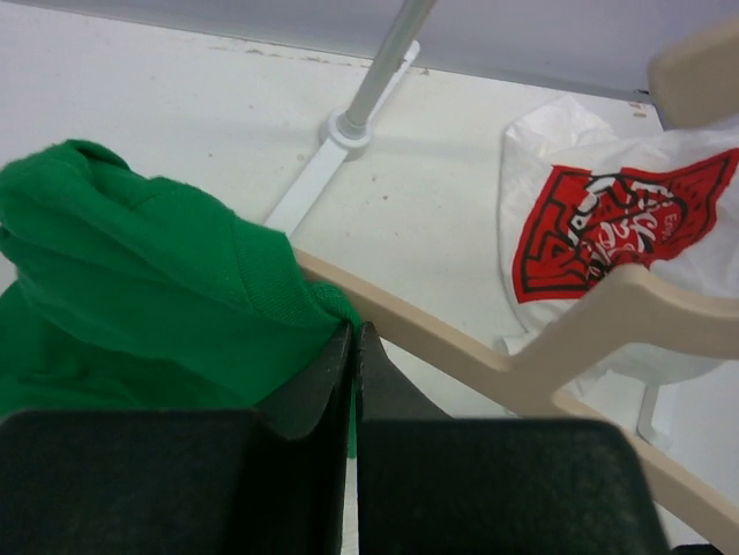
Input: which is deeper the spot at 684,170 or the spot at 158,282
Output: The spot at 684,170, it's more distant.
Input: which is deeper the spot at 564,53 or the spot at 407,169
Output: The spot at 564,53, it's more distant.
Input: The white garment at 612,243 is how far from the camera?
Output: It's 549 mm away.
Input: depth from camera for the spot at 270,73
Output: Maybe 546 mm.
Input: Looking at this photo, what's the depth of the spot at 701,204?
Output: Somewhere near 496 mm.
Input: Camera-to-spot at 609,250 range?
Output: The camera is 526 mm from the spot at 609,250.
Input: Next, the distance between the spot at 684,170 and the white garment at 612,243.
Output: About 132 mm apart.
